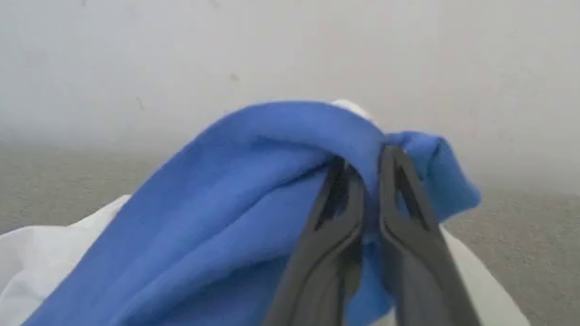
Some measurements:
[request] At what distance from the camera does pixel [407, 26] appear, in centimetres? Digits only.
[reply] 41.8
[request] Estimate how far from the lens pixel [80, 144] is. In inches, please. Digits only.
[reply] 25.7
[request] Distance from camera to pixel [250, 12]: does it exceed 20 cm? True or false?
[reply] true
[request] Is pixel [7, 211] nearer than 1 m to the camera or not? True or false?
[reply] true
